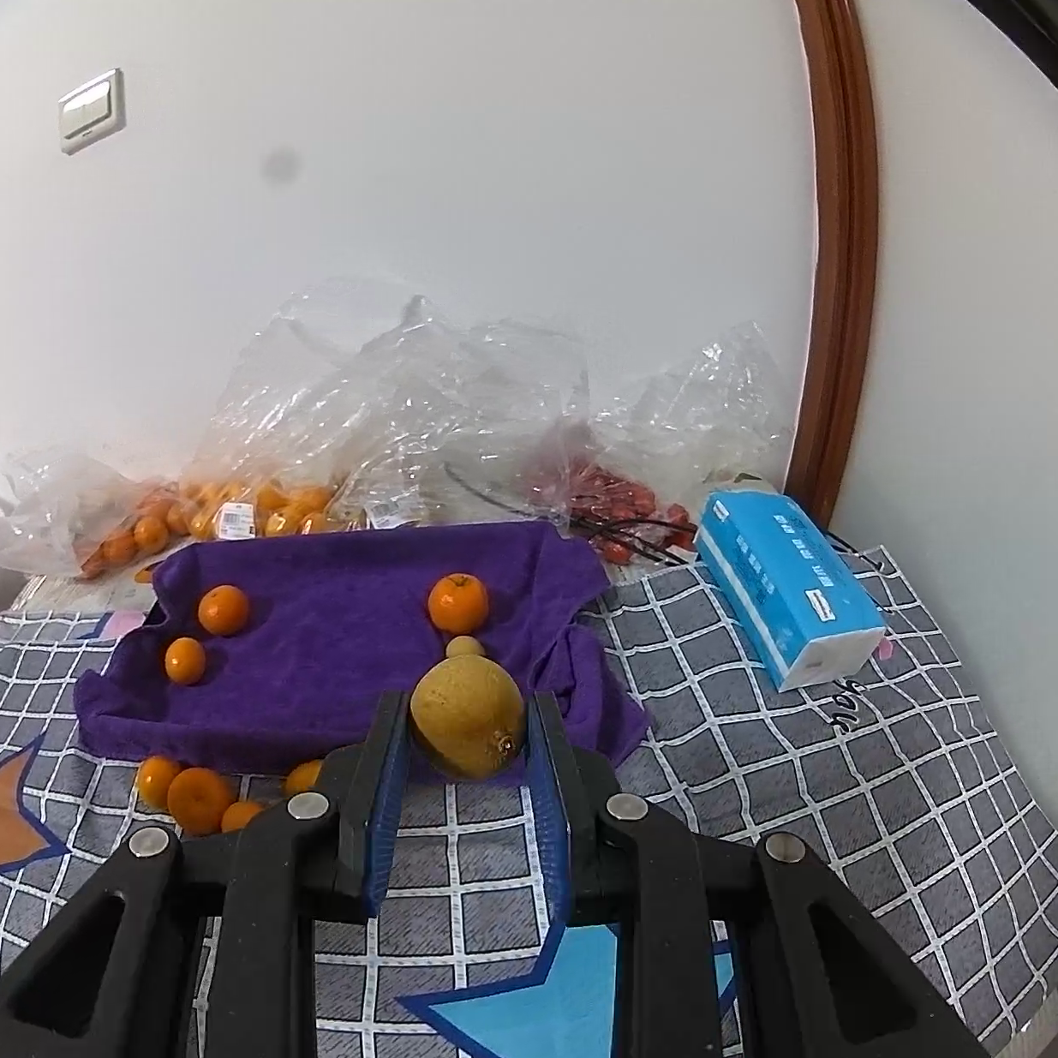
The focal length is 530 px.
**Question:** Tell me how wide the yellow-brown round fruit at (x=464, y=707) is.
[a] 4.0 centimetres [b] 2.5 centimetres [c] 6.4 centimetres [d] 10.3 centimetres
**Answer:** b

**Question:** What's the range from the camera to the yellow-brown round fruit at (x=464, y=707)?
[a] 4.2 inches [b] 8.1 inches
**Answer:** a

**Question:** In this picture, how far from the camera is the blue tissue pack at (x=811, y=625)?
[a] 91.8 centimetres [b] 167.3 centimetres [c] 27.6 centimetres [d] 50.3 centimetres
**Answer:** c

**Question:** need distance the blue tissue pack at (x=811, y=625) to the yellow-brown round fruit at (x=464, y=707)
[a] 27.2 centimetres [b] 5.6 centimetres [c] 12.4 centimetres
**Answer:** a

